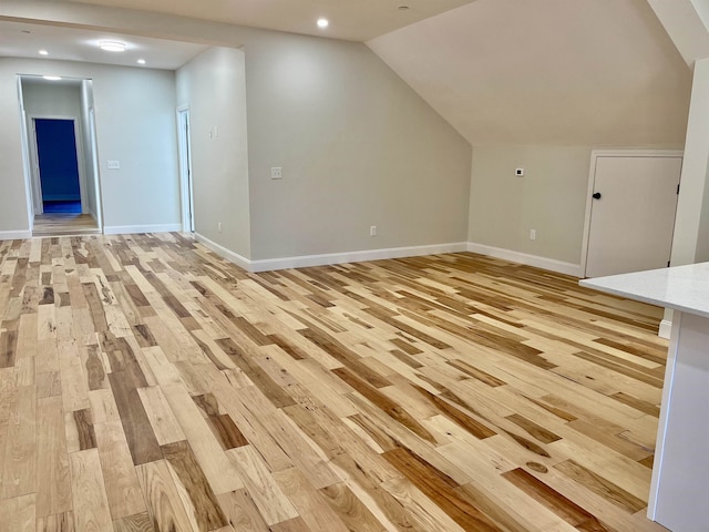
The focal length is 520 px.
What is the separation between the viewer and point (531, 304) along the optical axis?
15.2 ft

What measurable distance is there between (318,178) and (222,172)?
131 centimetres

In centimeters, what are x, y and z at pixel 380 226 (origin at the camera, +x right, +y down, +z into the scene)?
(33, -49, 651)

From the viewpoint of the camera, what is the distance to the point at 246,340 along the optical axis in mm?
3656

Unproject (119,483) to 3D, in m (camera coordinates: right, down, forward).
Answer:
(-0.93, 0.86, 2.05)

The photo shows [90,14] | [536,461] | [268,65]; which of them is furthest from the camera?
[268,65]

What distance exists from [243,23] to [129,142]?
3.99 m

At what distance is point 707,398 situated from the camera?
1.67 m

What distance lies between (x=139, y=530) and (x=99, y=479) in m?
0.40

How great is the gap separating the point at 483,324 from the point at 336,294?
145cm

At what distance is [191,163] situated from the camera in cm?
788

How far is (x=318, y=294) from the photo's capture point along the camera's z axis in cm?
488

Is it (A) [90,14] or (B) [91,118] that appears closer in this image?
(A) [90,14]

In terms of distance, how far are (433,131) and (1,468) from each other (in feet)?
18.7

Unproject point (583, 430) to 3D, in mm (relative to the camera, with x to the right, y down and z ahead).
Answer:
(1107, 796, 2512)

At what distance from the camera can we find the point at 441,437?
2439mm

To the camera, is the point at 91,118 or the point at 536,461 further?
the point at 91,118

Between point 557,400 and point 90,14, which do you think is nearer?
point 557,400

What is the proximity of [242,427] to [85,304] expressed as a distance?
2.67 metres

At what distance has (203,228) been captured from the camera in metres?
7.53

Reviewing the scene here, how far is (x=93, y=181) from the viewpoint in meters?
9.46

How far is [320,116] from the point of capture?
5.86 metres

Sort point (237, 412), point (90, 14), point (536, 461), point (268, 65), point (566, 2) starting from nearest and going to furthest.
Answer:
point (536, 461)
point (237, 412)
point (566, 2)
point (90, 14)
point (268, 65)
